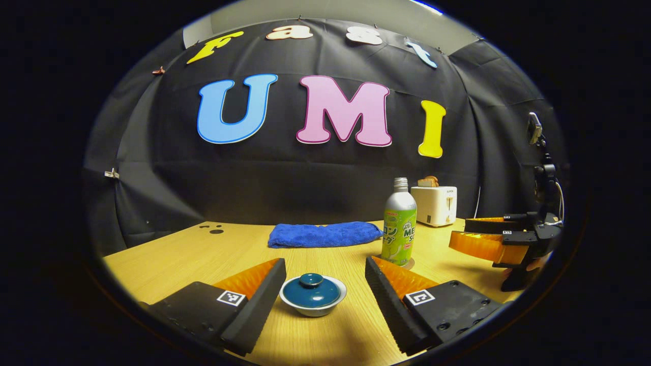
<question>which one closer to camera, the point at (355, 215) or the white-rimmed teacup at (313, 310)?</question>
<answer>the white-rimmed teacup at (313, 310)</answer>
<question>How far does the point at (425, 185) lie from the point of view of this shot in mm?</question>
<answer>approximately 542 mm</answer>
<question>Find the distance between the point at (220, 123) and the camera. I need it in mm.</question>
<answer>approximately 465 mm</answer>
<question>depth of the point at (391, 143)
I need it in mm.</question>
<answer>approximately 571 mm</answer>
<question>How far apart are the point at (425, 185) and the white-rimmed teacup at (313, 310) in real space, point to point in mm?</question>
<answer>approximately 605 mm</answer>
